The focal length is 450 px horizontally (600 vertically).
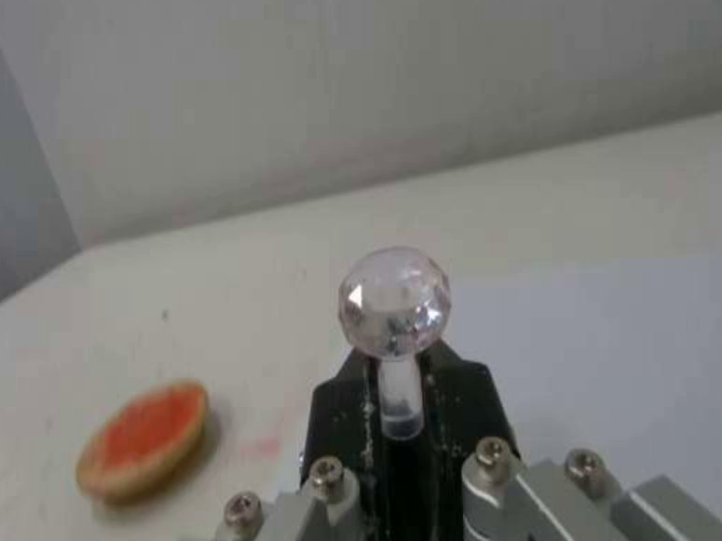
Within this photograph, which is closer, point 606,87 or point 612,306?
point 612,306

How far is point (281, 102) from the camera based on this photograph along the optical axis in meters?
0.52

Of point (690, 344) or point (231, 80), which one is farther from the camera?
point (231, 80)

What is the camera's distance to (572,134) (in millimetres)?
434

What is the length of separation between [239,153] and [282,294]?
25.3 centimetres

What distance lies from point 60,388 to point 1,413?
1.62 inches

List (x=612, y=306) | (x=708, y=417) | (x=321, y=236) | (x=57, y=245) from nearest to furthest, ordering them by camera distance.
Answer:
(x=708, y=417)
(x=612, y=306)
(x=321, y=236)
(x=57, y=245)

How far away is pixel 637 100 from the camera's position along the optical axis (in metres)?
0.41

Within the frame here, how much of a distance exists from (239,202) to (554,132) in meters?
0.37

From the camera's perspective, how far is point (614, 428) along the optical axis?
175 mm

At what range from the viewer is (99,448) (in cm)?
21.3

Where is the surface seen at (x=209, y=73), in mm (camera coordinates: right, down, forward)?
(-175, -171, 535)

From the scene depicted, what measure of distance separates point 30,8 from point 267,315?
515mm

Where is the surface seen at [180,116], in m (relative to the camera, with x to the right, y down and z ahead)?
(-0.222, -0.141, 0.567)

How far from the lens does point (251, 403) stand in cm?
25.4

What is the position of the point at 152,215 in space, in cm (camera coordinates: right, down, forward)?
(-28.8, -5.6, 63.5)

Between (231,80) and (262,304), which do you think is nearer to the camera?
(262,304)

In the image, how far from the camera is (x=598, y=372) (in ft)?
0.66

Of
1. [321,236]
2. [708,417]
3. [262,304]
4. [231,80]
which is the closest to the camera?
[708,417]

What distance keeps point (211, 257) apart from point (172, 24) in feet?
0.73

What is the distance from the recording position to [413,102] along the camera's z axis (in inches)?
18.58

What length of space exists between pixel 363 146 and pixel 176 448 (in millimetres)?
350

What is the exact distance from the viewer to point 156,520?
8.14 inches
